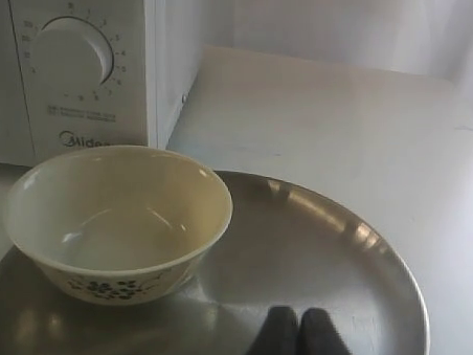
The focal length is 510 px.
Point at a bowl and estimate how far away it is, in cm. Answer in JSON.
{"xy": [117, 222], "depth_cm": 37.4}
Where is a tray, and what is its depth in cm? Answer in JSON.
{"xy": [361, 264], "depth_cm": 37.9}
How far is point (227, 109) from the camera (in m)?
0.592
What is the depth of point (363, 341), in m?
0.323
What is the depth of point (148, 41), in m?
0.349
